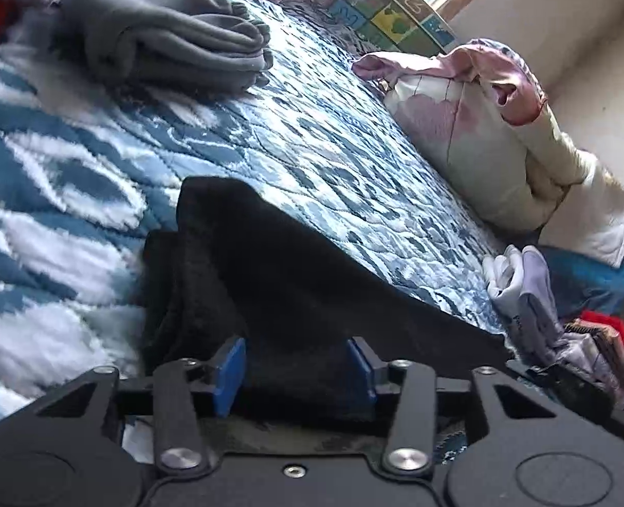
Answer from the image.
closest between pixel 275,48 and the blue-and-white quilt at 36,174:
blue-and-white quilt at 36,174
the floral pillow at 489,132 to the folded grey garment at 170,45 dist (inches):
33.2
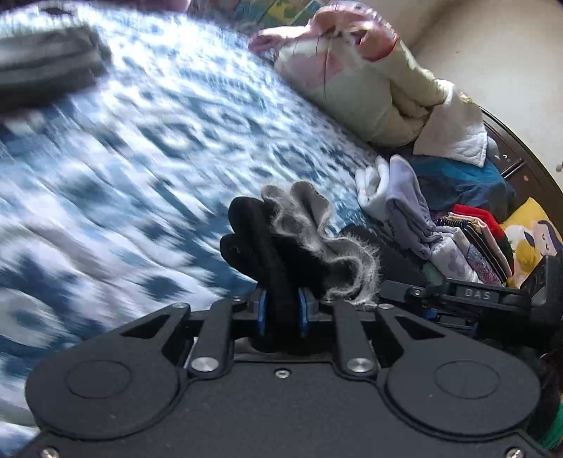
closest between pixel 259,118 and pixel 391,51:
pixel 259,118
pixel 465,46 to pixel 102,36 dist (inches):
74.6
